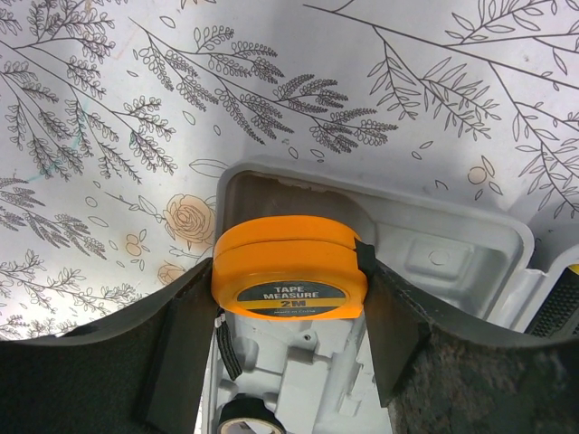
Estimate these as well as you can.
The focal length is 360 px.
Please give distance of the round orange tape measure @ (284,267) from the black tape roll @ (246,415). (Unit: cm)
13.4
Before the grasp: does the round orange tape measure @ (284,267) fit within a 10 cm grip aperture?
Yep.
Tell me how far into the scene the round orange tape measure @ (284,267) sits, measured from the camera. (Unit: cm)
11.4
